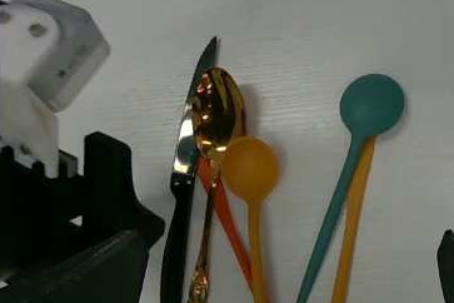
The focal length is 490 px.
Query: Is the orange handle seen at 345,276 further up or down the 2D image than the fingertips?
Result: Down.
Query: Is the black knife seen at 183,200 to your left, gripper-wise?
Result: Yes.
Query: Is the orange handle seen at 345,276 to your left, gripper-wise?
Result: No.
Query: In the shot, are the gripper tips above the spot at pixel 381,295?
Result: Yes.
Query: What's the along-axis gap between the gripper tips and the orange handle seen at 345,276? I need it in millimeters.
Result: 80 millimeters.
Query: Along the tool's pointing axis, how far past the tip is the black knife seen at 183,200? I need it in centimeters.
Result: 13.9 centimeters.
